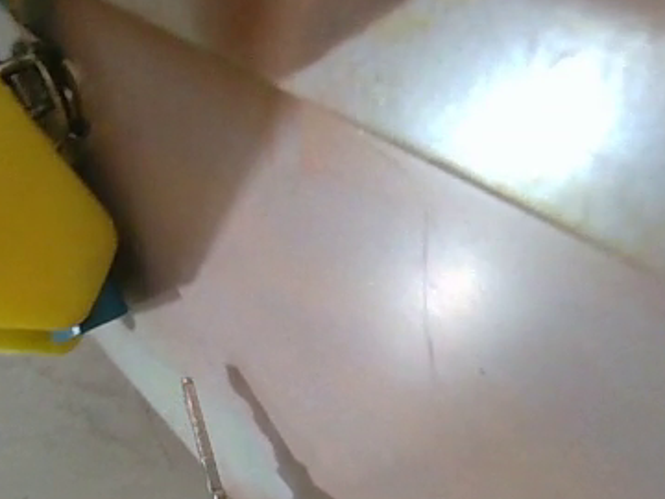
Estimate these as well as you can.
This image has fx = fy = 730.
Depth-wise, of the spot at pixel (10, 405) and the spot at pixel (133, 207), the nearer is the spot at pixel (133, 207).
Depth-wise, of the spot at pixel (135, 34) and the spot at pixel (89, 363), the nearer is the spot at pixel (135, 34).
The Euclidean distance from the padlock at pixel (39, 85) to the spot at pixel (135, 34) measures 24 mm.
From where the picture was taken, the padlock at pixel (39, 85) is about 97 mm away.
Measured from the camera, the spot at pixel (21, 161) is 80 mm away.
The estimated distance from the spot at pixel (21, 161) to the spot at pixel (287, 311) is 35 mm.
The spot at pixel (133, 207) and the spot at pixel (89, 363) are 145 mm apart.
